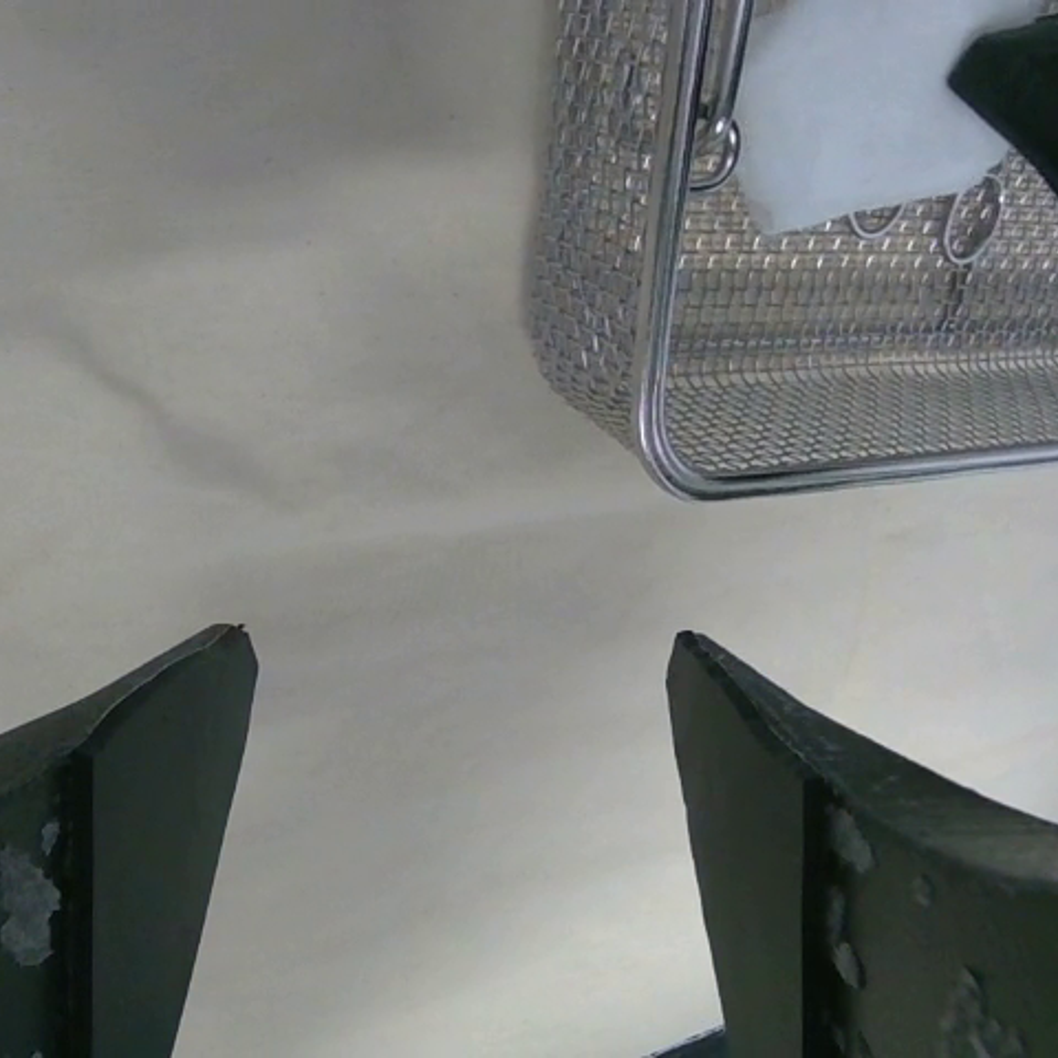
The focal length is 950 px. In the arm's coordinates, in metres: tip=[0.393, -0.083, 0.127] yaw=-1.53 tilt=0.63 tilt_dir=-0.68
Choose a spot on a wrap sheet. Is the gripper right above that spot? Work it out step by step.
Wrap sheet: at (54, 380)
Going straight down, the gripper lands at: (284, 436)
Gap right in the picture ~ -0.051 m
Gap up in the picture ~ 0.020 m
Picture right, in the arm's axes = (cos(yaw), sin(yaw)) = (cos(-1.53), sin(-1.53)) = (0.041, -0.999)
Picture up, in the arm's axes = (-sin(yaw), cos(yaw)) = (0.999, 0.041)
Move = gap right * picture right + gap up * picture up = -0.051 * (0.041, -0.999) + 0.020 * (0.999, 0.041) = (0.018, 0.052) m
Target = tip + move = (0.393, -0.083) + (0.018, 0.052) = (0.411, -0.031) m
Length of the move = sqrt(0.018**2 + 0.052**2) = 0.055 m
Lined up (within 0.02 m)? 0.055 >= 0.02, so no
